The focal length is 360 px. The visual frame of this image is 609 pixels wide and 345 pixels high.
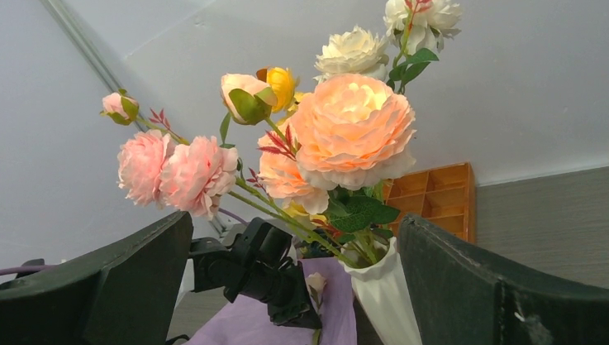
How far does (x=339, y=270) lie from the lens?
2.243ft

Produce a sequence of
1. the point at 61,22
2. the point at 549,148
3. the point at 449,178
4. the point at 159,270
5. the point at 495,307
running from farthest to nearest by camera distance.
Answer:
the point at 61,22 > the point at 449,178 > the point at 549,148 > the point at 159,270 > the point at 495,307

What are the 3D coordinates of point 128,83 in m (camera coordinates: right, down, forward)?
(-0.498, -0.252, 1.001)

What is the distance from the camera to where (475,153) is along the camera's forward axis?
76.3 centimetres

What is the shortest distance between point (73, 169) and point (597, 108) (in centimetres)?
112.5

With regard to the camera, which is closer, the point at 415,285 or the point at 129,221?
the point at 415,285

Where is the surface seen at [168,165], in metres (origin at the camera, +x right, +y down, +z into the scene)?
(-0.116, -0.006, 0.304)

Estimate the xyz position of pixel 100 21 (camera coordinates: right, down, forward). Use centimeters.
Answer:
(-52.8, -39.1, 91.2)

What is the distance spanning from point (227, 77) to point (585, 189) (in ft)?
2.32

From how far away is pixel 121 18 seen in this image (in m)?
0.89

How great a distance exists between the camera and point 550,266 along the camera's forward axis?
21.70 inches

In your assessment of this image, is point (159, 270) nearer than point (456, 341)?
No

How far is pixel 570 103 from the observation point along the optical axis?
0.64m

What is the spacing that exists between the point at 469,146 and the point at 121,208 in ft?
2.90

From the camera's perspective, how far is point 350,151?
0.619 feet

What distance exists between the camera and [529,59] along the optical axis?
63.0 centimetres

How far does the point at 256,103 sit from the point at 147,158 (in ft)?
0.54

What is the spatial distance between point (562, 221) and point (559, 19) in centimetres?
33.2

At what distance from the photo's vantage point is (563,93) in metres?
0.64

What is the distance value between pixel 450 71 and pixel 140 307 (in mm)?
710

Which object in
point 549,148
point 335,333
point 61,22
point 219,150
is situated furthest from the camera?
point 61,22

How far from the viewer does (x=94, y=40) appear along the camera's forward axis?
954 mm

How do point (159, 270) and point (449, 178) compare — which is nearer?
point (159, 270)
